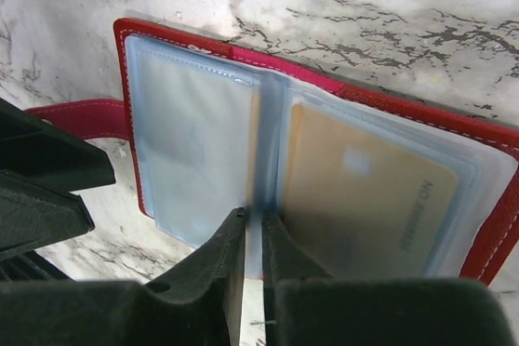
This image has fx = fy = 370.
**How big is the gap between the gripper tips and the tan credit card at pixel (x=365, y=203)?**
~5.1 cm.

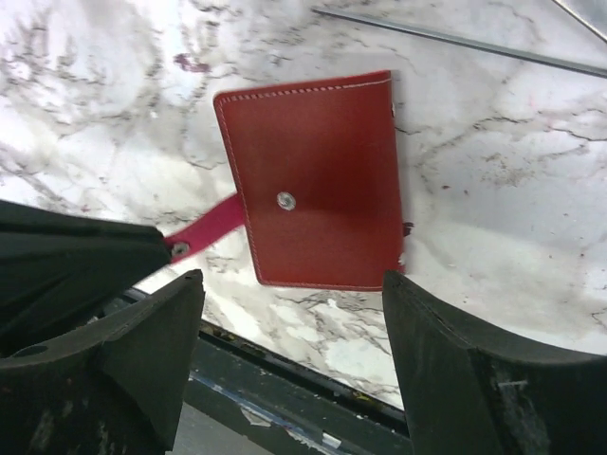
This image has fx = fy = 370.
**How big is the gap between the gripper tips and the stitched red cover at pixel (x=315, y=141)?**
~6.0 cm.

